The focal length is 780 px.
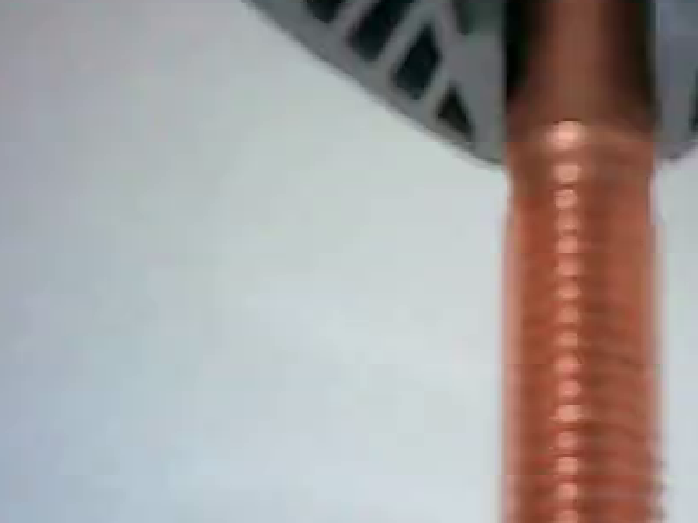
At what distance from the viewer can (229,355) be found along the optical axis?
7.29 inches

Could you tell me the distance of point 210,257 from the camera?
175 millimetres

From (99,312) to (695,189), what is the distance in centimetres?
13.9

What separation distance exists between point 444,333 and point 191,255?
63mm

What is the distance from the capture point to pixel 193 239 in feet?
0.568

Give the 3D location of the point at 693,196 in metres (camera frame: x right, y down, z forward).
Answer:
(0.080, -0.015, 0.182)

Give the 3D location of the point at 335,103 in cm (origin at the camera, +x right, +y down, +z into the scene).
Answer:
(-0.3, -3.3, 16.5)

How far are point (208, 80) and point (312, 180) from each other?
3.0cm

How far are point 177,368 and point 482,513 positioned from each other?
0.306 ft

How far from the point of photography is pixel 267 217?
0.173 metres

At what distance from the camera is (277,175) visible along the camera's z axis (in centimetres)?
17.0

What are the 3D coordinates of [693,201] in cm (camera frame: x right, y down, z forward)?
(8.0, -1.4, 18.2)

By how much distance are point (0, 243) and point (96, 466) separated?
6.1 centimetres

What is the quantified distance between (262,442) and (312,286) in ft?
0.147

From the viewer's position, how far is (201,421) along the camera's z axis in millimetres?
192

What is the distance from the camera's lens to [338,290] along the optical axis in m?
0.182

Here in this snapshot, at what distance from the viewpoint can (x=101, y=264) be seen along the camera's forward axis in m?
0.173

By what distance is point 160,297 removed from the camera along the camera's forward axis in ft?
0.583
